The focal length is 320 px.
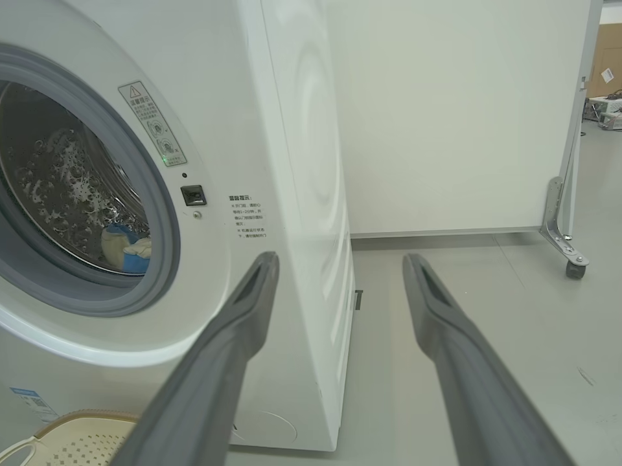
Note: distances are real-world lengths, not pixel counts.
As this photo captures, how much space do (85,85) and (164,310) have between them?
259 mm

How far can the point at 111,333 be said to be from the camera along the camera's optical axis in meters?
0.445

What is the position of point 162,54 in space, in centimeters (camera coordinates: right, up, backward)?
(-11.5, 13.7, -25.7)

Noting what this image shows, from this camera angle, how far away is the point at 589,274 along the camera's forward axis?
0.822 metres

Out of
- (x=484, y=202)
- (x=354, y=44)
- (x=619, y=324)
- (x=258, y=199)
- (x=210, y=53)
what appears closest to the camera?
(x=210, y=53)

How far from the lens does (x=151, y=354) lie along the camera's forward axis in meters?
0.442

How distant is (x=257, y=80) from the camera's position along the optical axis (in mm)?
258

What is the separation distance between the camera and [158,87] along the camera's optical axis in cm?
26.6

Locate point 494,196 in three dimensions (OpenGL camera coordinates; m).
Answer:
(0.545, 0.111, -0.937)

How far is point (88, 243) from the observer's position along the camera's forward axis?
530mm

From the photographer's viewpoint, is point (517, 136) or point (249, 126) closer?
point (249, 126)

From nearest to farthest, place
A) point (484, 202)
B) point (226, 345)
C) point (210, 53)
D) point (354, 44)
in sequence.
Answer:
point (226, 345)
point (210, 53)
point (354, 44)
point (484, 202)

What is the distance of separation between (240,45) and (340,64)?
69.4 centimetres

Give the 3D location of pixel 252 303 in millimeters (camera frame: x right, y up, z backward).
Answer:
(-16, -19, -83)

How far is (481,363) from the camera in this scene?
2.58 inches

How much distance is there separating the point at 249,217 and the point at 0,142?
0.371 metres

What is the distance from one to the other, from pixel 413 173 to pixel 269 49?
2.457 ft

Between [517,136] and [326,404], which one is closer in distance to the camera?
[326,404]

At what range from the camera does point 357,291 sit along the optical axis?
93.1 centimetres

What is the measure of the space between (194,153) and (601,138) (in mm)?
2870

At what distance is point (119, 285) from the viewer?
464 mm

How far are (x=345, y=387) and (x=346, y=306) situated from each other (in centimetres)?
18.1

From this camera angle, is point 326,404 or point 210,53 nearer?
point 210,53
